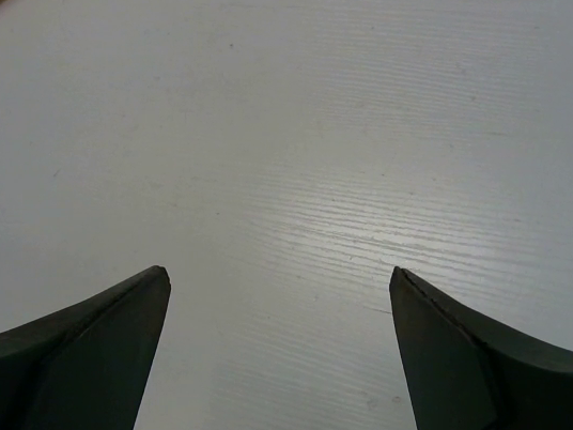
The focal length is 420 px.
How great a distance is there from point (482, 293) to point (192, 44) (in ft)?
0.999

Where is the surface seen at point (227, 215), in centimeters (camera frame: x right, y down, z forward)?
(-4.3, 0.1, 30.9)

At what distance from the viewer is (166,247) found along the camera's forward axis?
316 millimetres

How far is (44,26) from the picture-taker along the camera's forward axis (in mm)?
431

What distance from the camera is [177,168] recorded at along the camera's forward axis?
33.4cm

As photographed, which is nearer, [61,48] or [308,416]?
[308,416]

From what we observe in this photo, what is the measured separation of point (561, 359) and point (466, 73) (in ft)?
0.873

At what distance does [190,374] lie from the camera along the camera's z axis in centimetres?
28.1

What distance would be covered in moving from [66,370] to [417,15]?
12.93 inches

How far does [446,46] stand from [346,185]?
0.413 feet

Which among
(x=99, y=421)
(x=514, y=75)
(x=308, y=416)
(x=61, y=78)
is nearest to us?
(x=99, y=421)

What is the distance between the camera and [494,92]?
283mm

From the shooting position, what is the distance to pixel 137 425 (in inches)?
11.03

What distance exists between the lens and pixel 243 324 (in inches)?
11.08

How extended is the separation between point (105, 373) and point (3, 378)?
3.7 centimetres

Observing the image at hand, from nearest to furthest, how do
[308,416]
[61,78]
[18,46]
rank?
[308,416], [61,78], [18,46]

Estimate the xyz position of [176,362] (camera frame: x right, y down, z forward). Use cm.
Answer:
(-7.6, 10.2, 28.6)

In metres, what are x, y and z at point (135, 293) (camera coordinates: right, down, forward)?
(-0.044, 0.023, 0.122)

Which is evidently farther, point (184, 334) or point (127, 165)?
point (127, 165)

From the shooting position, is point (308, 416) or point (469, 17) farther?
point (469, 17)

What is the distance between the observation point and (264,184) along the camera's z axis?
0.309 m

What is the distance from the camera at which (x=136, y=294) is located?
0.121 metres

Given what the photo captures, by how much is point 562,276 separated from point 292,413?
7.15 inches
